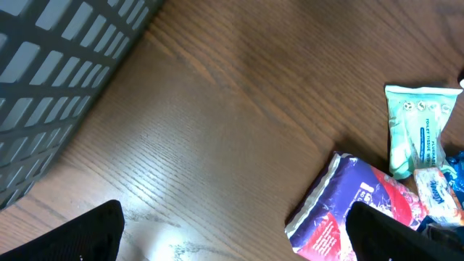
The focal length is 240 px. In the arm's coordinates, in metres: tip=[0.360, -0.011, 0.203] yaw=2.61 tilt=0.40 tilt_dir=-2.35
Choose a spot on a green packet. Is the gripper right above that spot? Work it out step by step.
Green packet: pixel (421, 106)
Going straight down, the gripper lands at: (215, 145)
Error right in the picture ~ 0.255 m
Error up in the picture ~ 0.054 m
Picture right, in the arm's axes = (cos(yaw), sin(yaw)) = (cos(2.61), sin(2.61)) = (-0.862, 0.507)
Picture up, in the arm's axes = (-sin(yaw), cos(yaw)) = (-0.507, -0.862)
Move = error right * picture right + error up * picture up = 0.255 * (-0.862, 0.507) + 0.054 * (-0.507, -0.862) = (-0.247, 0.083) m
Target = tip + move = (0.360, -0.011) + (-0.247, 0.083) = (0.113, 0.072) m
Distance to move = sqrt((-0.247)**2 + 0.083**2) = 0.261 m
Lined up (within 0.02 m)? 0.261 >= 0.02, so no
